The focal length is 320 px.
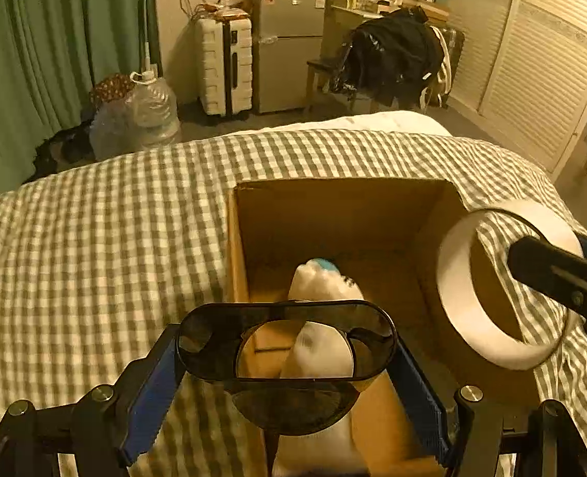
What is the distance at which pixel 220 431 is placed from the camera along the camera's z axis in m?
0.217

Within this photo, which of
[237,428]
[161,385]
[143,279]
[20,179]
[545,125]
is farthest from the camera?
[545,125]

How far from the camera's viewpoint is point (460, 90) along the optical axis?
2.215 meters

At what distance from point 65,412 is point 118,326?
0.746ft

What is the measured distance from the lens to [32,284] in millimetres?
255

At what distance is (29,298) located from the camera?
9.67 inches

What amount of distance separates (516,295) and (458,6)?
8.968 feet

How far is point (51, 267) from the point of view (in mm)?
272

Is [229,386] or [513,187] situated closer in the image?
[229,386]

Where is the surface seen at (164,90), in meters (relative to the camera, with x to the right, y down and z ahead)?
(-0.618, -0.719, 1.329)

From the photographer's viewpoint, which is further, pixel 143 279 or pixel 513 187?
pixel 513 187

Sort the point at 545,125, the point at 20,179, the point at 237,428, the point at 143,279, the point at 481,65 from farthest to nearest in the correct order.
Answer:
the point at 481,65 → the point at 545,125 → the point at 20,179 → the point at 143,279 → the point at 237,428

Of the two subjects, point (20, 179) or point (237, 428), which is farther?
point (20, 179)

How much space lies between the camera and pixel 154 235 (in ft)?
1.045

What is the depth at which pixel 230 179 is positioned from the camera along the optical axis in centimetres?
36.9

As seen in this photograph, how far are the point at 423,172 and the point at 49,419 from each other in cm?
49.3

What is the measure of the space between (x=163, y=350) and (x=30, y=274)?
0.301 meters

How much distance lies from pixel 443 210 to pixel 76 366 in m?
0.362

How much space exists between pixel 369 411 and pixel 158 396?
20.5 centimetres

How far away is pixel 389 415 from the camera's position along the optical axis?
0.228 meters

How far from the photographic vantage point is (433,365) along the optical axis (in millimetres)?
84

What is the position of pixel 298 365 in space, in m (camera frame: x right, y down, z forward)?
(0.003, 0.082, 0.195)

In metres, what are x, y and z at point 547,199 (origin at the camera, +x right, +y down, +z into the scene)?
(0.485, -0.079, 0.462)
